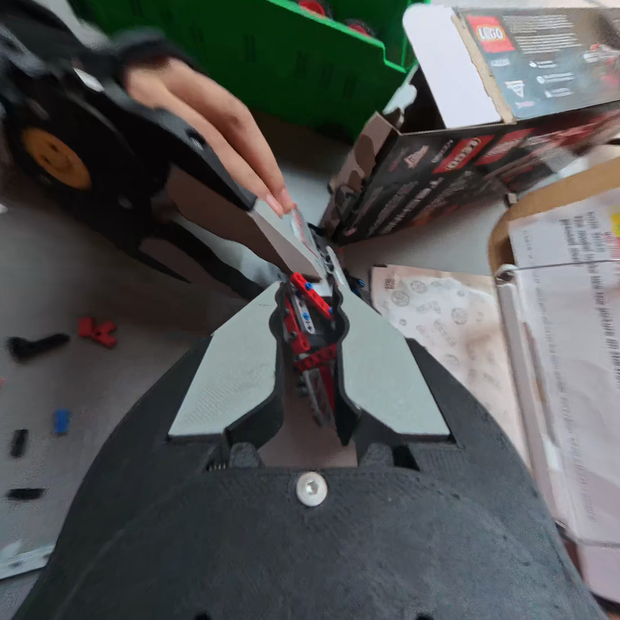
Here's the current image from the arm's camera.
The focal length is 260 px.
**Question:** Could you estimate how much farther pixel (497,201) is from the camera than pixel (81,391) (metres)? Format: JSON
**Answer:** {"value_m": 0.154}

**Question:** Compute the depth of pixel (496,260) in camera coordinates. (in metres) Format: JSON
**Answer:** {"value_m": 0.244}

**Question:** Camera distance of pixel (319,132) (metres)? Format: JSON
**Answer:** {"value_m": 0.303}

**Question:** From pixel (497,201), how far is pixel (81,391) (metres)? Format: JSON
**Answer:** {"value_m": 0.495}

**Question:** What depth would a depth sensor at the camera report for pixel (34,489) (metres)? Format: JSON
**Answer:** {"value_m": 0.174}

